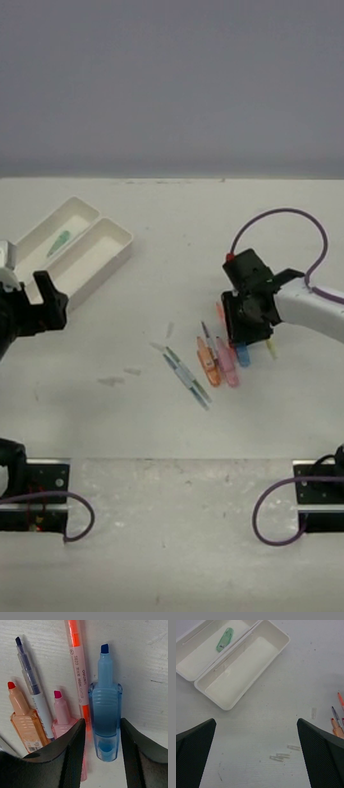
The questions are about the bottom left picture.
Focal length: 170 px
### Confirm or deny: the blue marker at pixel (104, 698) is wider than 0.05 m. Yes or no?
no

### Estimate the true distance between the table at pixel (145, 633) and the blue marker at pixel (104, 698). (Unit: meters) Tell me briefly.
~0.05 m

